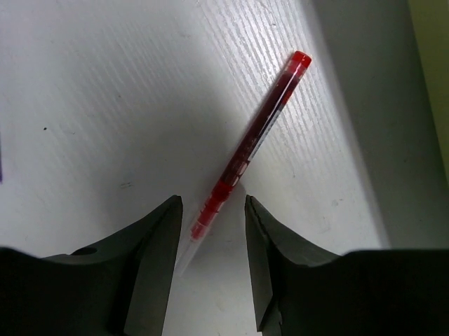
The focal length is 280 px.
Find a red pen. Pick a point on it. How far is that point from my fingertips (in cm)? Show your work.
Where the fingertips would meet: at (213, 202), depth ≈ 14.9 cm
Red pen: at (298, 63), depth ≈ 13.2 cm
Ahead = object depth − fingertip depth = 13.2 − 14.9 = -1.7 cm
Right of the fingertips ≈ 4.2 cm
Down from the fingertips ≈ -6.9 cm
Straight-line distance = √(ahead² + right² + down²) = √((-1.7)² + 4.2² + (-6.9)²) = 8.3 cm
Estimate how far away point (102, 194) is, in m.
0.16
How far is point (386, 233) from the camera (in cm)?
16.9
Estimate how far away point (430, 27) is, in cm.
12.2
